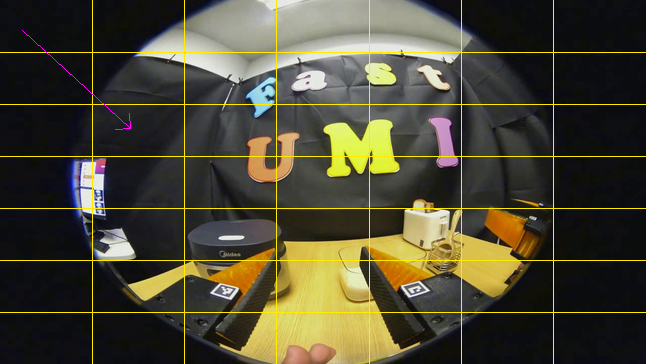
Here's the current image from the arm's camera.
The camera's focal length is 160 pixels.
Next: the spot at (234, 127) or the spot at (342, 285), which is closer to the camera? spot at (342, 285)
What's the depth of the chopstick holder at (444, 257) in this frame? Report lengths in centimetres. 26.0
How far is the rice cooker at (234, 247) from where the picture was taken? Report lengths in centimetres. 20.6
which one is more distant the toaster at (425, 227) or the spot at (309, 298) toaster at (425, 227)
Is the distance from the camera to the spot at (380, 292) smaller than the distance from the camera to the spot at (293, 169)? Yes.
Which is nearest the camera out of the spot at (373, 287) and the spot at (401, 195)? spot at (373, 287)
